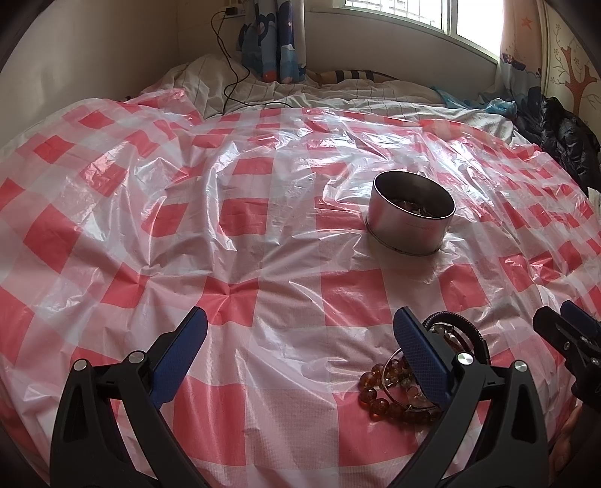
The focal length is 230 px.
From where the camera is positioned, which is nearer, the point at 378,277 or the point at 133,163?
the point at 378,277

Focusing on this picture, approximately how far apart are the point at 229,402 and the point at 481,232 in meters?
0.31

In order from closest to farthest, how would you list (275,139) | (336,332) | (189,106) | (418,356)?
(418,356), (336,332), (275,139), (189,106)

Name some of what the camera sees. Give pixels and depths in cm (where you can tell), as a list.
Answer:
- sheet [263,225]: 24.9 cm
- charger cable [231,88]
- curtain [274,41]
- round metal tin [411,216]: 19.3 cm
- black braided band [462,327]

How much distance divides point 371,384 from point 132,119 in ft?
1.65

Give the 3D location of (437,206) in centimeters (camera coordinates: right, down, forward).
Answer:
(16.7, -4.6, 24.0)

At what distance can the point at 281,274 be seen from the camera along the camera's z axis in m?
0.21

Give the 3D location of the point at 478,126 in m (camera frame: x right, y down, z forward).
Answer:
(0.659, -0.431, 0.569)

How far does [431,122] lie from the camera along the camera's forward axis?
0.52 metres

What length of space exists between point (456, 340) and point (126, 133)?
0.49m

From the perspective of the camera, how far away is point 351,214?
26.2 cm

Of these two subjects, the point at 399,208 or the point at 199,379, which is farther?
the point at 399,208

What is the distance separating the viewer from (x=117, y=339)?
0.427 ft

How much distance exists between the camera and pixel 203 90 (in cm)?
55.3

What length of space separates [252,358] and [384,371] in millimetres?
91

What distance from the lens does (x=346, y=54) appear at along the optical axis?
0.77 metres

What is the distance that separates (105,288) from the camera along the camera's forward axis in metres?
0.17

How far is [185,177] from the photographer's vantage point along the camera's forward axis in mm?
320
